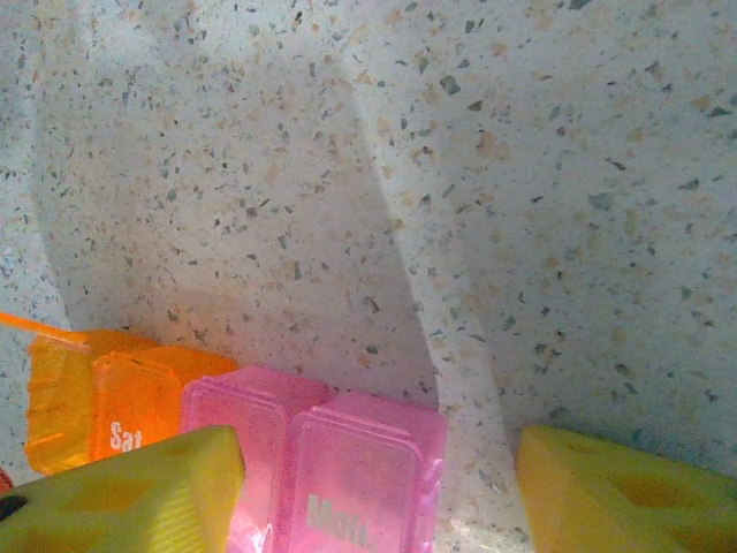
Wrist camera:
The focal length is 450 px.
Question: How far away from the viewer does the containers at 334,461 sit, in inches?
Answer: 3.6 inches

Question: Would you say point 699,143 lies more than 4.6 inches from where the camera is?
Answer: no

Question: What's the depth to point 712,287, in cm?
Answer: 8.1 centimeters

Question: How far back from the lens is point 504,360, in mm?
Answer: 95 millimeters

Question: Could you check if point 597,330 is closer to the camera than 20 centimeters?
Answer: yes

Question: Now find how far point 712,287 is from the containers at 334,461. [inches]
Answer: 3.1 inches

